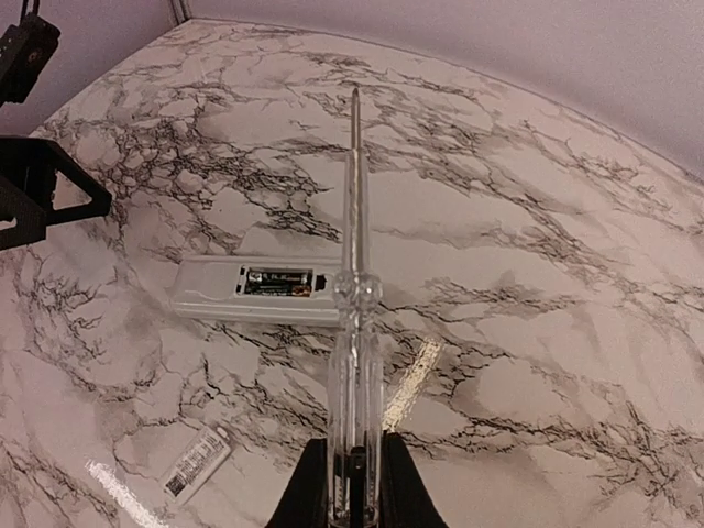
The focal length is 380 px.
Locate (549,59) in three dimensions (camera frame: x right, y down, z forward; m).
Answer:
(0.263, -0.258, 0.389)

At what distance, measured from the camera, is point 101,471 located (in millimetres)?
199

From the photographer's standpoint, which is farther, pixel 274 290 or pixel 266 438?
pixel 274 290

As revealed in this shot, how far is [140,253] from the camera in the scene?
297 mm

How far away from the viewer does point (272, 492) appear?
19.7 centimetres

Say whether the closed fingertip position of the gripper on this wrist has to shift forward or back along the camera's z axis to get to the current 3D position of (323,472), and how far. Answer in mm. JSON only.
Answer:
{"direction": "back", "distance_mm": 19}

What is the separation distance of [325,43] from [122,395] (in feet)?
1.64

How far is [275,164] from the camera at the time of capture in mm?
346

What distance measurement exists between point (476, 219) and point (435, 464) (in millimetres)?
194

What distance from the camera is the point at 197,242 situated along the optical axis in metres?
0.30

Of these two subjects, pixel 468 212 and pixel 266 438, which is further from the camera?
pixel 468 212

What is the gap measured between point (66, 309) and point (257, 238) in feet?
0.61

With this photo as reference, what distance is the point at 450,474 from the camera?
0.20 m

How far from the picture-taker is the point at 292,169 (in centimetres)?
34.1

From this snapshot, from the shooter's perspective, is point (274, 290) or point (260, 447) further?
point (274, 290)

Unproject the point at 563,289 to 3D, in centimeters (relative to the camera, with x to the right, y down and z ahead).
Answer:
(17.2, 2.2, 26.2)

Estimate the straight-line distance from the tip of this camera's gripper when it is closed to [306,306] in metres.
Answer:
0.15

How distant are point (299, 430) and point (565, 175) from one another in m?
0.33

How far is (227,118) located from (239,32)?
264 mm

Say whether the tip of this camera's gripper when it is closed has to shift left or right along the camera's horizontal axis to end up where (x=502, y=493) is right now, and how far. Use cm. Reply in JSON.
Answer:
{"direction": "right", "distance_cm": 9.5}

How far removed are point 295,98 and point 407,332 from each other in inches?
11.76

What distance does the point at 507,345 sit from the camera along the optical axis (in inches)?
9.51

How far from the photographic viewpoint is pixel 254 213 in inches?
12.35

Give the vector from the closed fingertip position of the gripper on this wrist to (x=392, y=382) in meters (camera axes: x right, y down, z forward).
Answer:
(0.029, 0.026, 0.139)

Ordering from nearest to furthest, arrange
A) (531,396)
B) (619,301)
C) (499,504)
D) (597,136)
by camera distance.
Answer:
(499,504) < (531,396) < (619,301) < (597,136)

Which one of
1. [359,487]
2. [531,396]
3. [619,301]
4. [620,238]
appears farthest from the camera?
[620,238]

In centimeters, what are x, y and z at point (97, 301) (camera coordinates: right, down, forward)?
(-20.7, 3.4, 27.2)
